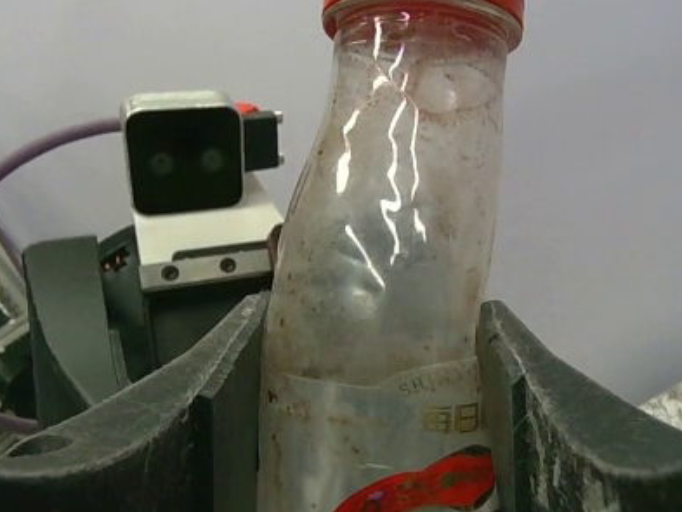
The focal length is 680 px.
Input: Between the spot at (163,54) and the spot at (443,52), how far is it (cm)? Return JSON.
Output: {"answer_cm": 63.7}
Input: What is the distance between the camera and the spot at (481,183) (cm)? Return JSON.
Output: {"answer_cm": 11.9}
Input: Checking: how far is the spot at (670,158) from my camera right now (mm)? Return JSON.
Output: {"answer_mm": 686}
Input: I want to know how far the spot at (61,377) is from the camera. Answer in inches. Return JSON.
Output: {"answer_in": 7.3}
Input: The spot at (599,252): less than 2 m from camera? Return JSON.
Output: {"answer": true}
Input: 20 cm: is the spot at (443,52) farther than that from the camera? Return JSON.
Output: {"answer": false}
